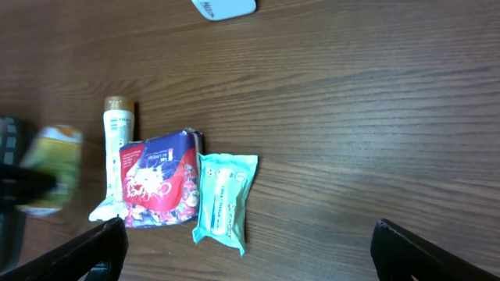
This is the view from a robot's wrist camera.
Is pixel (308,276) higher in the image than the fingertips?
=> No.
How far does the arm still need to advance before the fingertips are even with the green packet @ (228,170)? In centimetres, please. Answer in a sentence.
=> The gripper's remaining advance to be level with the green packet @ (228,170) is 22.1 centimetres.
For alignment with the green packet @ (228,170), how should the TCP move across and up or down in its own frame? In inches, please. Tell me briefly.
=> Go 1.1 inches to the left and 4.3 inches down.
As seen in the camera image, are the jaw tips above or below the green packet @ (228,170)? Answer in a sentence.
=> The jaw tips appear below the green packet @ (228,170) in the camera image.
